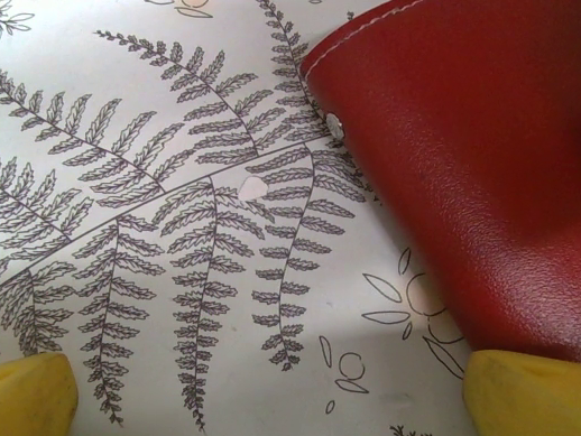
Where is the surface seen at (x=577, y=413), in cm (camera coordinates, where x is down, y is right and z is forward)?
(3.0, 4.5, 7.0)

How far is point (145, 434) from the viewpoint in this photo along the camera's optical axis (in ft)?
0.307

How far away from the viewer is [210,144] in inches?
4.30

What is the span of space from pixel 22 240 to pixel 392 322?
0.089 m

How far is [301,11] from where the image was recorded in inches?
4.70

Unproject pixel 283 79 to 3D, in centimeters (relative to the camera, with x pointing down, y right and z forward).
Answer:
(-3.7, -0.2, 11.4)

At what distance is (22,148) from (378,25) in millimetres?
91

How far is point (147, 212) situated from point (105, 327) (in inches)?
1.11

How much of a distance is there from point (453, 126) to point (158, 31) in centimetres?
8.0

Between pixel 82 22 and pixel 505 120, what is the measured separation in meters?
0.110

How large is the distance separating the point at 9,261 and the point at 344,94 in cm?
8.7

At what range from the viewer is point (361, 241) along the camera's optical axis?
10.6 cm

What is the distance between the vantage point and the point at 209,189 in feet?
0.349

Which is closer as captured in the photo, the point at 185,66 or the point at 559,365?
the point at 559,365

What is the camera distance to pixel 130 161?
0.107 m

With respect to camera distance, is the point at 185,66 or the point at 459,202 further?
the point at 185,66

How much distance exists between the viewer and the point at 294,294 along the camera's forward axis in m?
0.102

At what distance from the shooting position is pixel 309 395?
0.319ft

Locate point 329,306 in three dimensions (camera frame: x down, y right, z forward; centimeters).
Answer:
(2.0, 0.9, 10.2)

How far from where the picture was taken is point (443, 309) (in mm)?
103
